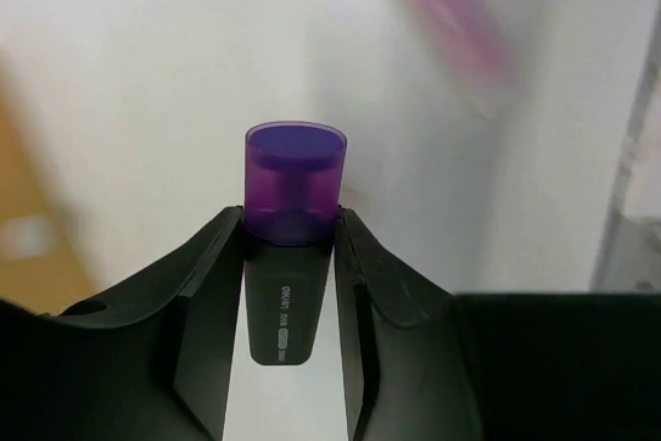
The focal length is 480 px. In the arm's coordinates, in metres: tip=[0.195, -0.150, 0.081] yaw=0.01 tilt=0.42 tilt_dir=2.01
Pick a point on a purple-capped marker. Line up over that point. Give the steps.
Purple-capped marker: at (295, 172)
Where the gripper would land: (286, 219)
Error right in the picture ~ 0.006 m
Error up in the picture ~ 0.025 m
Picture right, in the arm's axes = (cos(yaw), sin(yaw)) = (cos(0.01), sin(0.01)) = (1.000, 0.010)
Picture up, in the arm's axes = (-sin(yaw), cos(yaw)) = (-0.010, 1.000)
Move = error right * picture right + error up * picture up = 0.006 * (1.000, 0.010) + 0.025 * (-0.010, 1.000) = (0.006, 0.025) m
Goal = tip + move = (0.195, -0.150) + (0.006, 0.025) = (0.201, -0.125) m
Length of the move = sqrt(0.006**2 + 0.025**2) = 0.026 m
Lined up before moving (within 0.02 m)? 0.026 >= 0.02, so no
